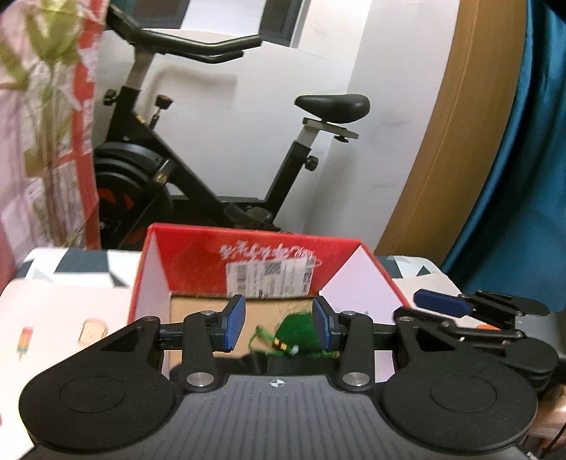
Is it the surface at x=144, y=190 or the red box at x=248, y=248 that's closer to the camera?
the red box at x=248, y=248
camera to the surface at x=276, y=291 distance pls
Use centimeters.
40.0 centimetres
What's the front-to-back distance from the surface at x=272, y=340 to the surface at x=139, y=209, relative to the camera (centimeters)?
43.6 centimetres
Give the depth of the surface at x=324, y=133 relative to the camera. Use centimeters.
111.6 centimetres
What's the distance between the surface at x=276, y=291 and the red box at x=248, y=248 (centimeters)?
9.4 centimetres
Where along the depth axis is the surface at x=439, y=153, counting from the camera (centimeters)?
57.6 centimetres
